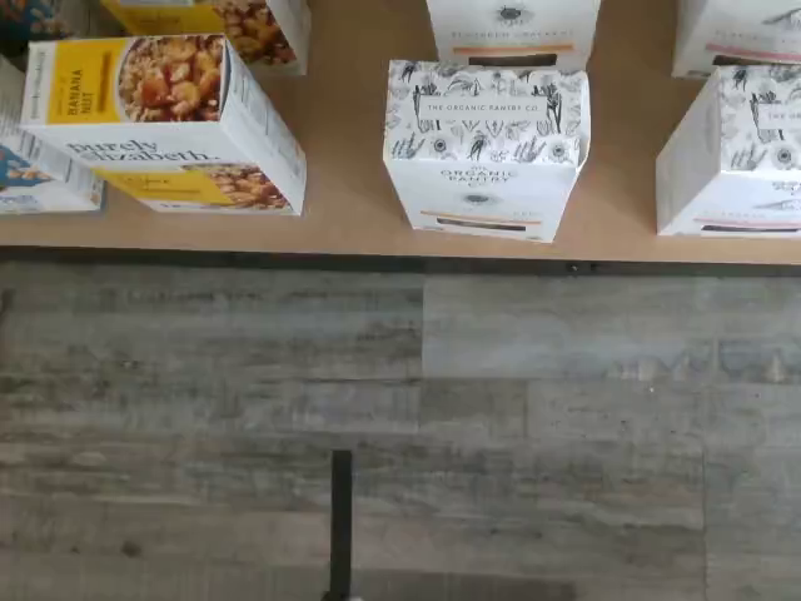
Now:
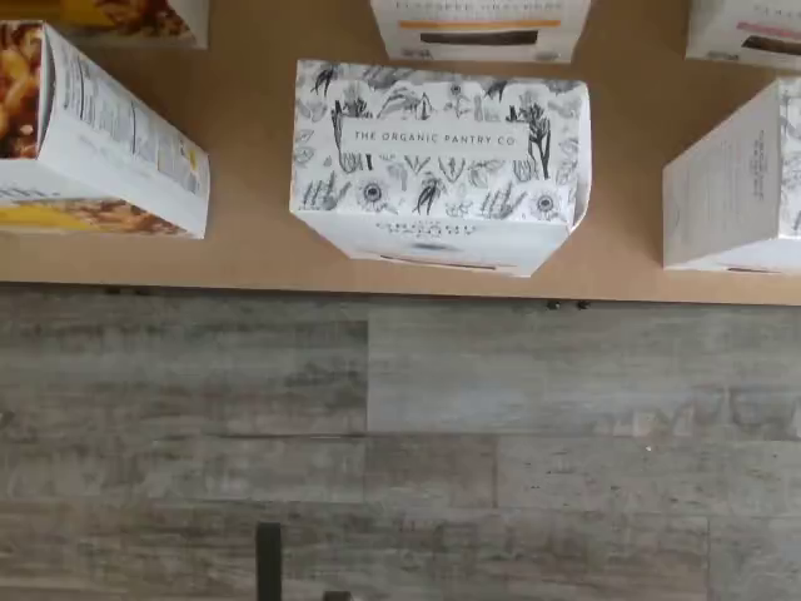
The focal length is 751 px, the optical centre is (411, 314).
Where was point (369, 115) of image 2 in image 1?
[438, 94]
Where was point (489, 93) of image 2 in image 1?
[520, 77]
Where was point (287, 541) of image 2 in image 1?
[356, 465]
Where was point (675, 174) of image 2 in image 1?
[662, 159]
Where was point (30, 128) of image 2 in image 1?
[215, 101]
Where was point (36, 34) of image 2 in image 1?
[220, 41]
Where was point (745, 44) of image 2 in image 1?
[714, 62]
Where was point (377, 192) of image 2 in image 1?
[443, 145]
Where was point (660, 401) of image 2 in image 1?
[660, 352]
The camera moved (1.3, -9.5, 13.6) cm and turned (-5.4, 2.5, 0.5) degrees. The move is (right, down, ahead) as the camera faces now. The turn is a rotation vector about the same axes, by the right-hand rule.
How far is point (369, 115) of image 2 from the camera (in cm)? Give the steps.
In image 1: (438, 94)
Lens distortion: small
Without the rotation = (438, 94) rotated by (5.4, -2.5, -0.5) degrees = (403, 15)
Parallax in y = 15 - 115 = -100 px
Pixels from centre = 15 - 314 = -299 px
Depth = (focal length * move down - pixels from centre * move ahead) / parallax = (751 * (-9.5) - (-299) * 13.6) / (-100) = (-7134.5 - (-4066.4)) / (-100) = -3068.1 / (-100) = 30.7 cm
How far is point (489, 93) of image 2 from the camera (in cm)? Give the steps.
In image 1: (520, 77)
Lens distortion: small
Without the rotation = (520, 77) rotated by (5.4, -2.5, -0.5) degrees = (488, -3)
Parallax in y = -3 - 93 = -96 px
Pixels from centre = -3 - 314 = -317 px
Depth = (focal length * move down - pixels from centre * move ahead) / parallax = (751 * (-9.5) - (-317) * 13.6) / (-96) = (-7134.5 - (-4311.2)) / (-96) = -2823.3 / (-96) = 29.4 cm
